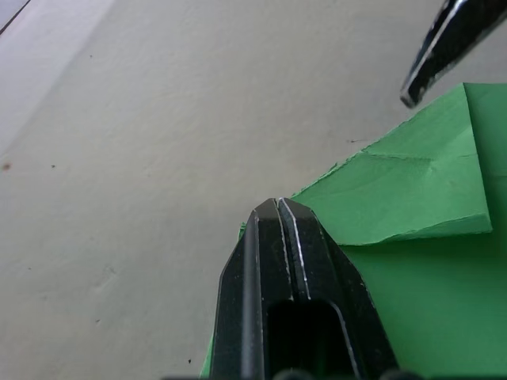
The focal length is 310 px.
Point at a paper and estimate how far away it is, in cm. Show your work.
Pixel: (413, 185)
Opposite edges: (300, 191), (476, 158)
Size in pixels = √((476 - 300)² + (191 - 158)²) = 179 px
True size ≈ 5.6 cm
Distance from the camera = focal length · true size / size in pixels = 310 · 5.6 / 179 = 9.7 cm
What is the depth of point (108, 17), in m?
0.159
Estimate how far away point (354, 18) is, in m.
0.139
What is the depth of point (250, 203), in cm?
10.7
